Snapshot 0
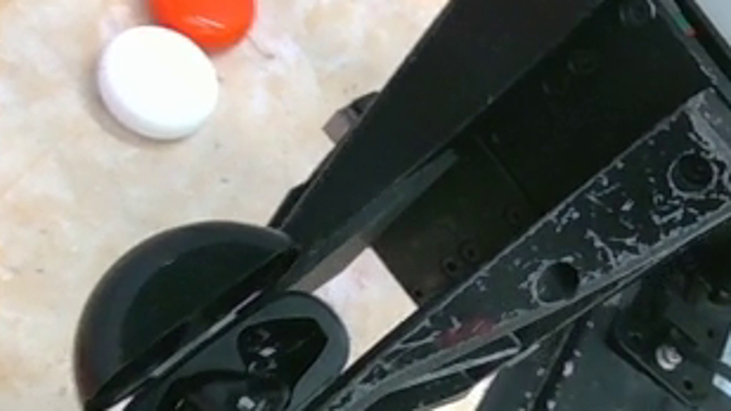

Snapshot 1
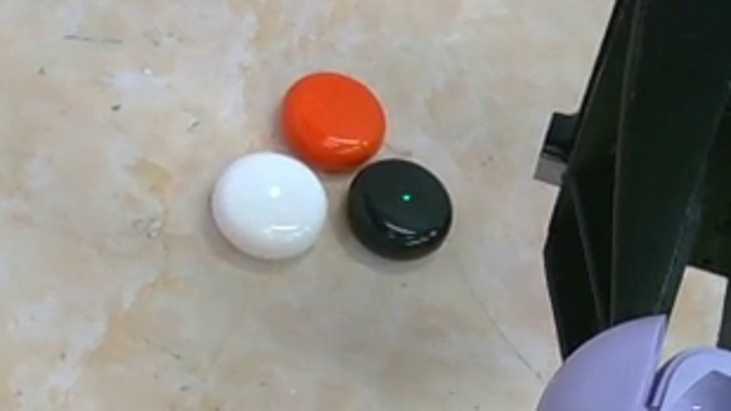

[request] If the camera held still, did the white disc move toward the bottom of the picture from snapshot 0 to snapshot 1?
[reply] Yes
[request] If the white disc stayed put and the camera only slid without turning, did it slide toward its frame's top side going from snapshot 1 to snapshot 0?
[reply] No
